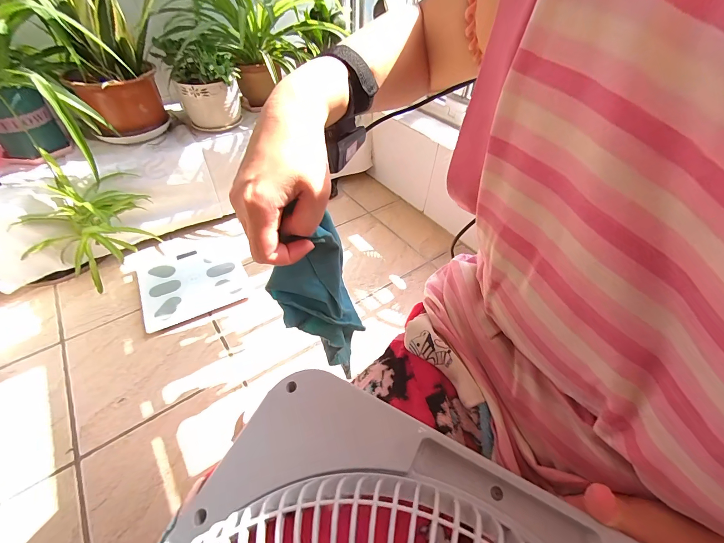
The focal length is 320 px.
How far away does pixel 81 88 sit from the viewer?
0.755 meters

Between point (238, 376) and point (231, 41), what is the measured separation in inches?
35.22

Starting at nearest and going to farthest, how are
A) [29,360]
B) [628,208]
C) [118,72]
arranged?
[628,208]
[29,360]
[118,72]

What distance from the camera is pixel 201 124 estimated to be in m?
0.920

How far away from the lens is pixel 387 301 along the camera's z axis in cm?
86.5

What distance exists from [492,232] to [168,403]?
2.323 ft

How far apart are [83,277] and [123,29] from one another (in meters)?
0.630

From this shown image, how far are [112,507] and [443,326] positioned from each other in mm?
640

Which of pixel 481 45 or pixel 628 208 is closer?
pixel 628 208

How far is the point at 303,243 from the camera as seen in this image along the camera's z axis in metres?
0.253

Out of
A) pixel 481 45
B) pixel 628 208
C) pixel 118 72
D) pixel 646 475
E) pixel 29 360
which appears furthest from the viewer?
pixel 118 72

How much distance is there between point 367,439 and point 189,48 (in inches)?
40.80

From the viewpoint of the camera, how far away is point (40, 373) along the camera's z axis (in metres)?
0.685

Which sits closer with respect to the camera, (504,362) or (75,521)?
(504,362)

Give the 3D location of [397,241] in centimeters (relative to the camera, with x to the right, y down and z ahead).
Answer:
(11.5, -9.8, 103.1)

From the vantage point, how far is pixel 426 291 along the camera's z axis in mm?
406

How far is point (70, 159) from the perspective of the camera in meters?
0.807

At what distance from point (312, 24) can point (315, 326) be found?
0.943 metres

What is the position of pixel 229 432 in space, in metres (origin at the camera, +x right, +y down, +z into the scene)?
(-0.261, 0.316, 0.626)

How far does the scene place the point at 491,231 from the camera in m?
0.249

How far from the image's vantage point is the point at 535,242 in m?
0.219

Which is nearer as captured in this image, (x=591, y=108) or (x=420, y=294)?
(x=591, y=108)

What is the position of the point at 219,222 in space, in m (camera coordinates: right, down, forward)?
(-0.470, -0.160, 1.047)
